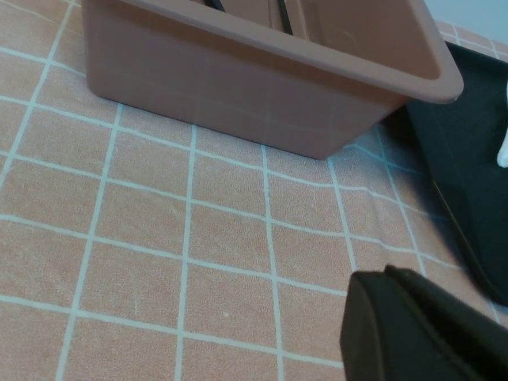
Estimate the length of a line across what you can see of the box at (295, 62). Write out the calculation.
Actual size ≈ 20.4 cm
Opposite edges: (85, 62), (454, 62)
Size in the image = 454 - 85 = 369 px
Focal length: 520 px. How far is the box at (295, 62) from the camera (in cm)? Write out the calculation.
Distance = focal length × actual size / size in the image = 520 × 20.4 / 369 = 28.7 cm
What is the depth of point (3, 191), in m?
0.245
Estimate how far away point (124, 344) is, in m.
0.215
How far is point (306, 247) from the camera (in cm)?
28.3
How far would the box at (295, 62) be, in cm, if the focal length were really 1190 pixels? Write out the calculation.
Distance = focal length × actual size / size in the image = 1190 × 20.4 / 369 = 65.8 cm
